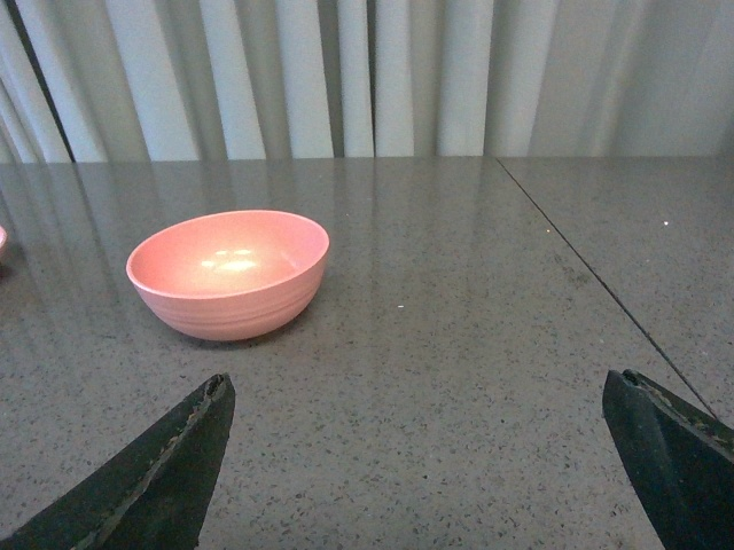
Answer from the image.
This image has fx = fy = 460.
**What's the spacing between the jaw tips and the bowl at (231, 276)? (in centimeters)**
30.3

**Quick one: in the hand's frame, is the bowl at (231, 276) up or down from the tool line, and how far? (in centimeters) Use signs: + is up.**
-11.7

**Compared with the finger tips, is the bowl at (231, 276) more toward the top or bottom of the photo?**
top

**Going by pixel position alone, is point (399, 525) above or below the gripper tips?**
below

